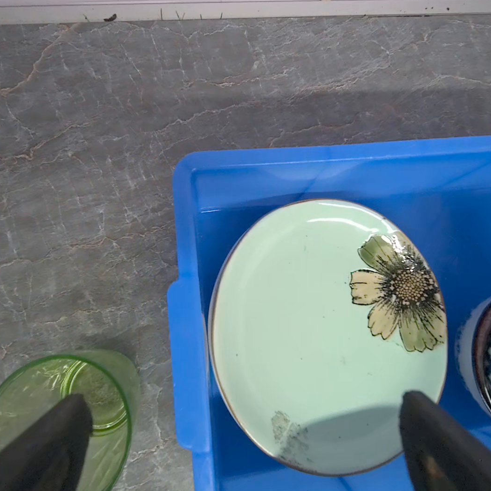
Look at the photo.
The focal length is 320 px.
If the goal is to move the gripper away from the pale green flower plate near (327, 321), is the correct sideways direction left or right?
left
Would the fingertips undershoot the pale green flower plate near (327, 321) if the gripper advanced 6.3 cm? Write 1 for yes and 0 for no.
1
